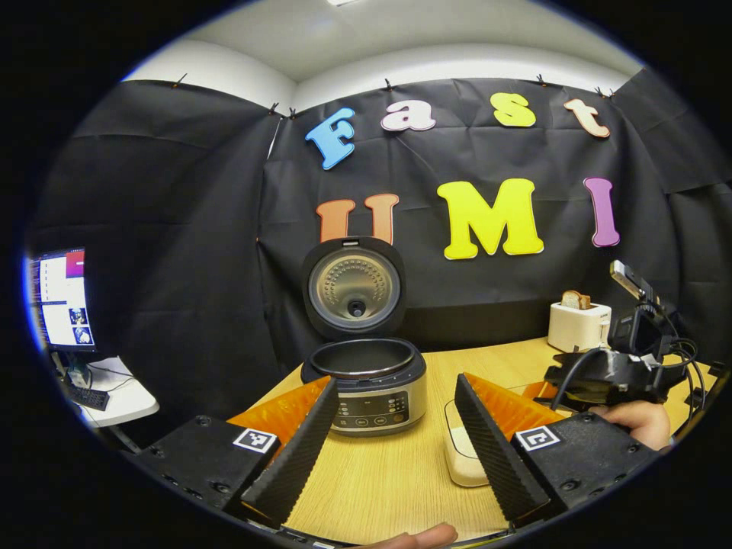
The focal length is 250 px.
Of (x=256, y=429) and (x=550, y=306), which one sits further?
(x=550, y=306)

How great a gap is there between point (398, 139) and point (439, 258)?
53.4 cm

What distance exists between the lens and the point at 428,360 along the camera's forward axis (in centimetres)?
66.0

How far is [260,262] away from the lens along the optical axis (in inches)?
36.11

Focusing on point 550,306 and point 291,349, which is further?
point 291,349

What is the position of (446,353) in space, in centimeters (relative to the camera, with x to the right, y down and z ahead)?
(24.8, 28.5, 69.4)

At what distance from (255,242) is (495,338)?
98.4 cm

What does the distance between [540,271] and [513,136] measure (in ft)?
1.781

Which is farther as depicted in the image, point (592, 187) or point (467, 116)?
point (467, 116)

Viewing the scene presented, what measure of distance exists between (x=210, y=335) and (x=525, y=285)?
1.084 meters

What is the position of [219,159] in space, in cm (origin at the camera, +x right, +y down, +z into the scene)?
(-62.8, -52.8, 75.5)

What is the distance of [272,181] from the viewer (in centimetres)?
93.7

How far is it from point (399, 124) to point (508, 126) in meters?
0.415

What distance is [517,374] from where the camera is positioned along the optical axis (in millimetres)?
452

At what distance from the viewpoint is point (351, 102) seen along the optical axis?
848 mm

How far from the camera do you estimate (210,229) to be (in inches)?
29.63

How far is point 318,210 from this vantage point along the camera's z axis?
0.875m

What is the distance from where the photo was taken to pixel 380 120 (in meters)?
0.798

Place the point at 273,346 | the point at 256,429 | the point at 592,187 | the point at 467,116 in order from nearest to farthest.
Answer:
the point at 256,429
the point at 592,187
the point at 467,116
the point at 273,346

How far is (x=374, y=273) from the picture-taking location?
1.608 feet

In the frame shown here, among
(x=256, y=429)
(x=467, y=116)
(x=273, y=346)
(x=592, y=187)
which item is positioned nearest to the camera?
(x=256, y=429)

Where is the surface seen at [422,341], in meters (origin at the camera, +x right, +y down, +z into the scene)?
(0.183, 0.254, 0.751)

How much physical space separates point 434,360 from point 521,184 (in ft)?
2.246
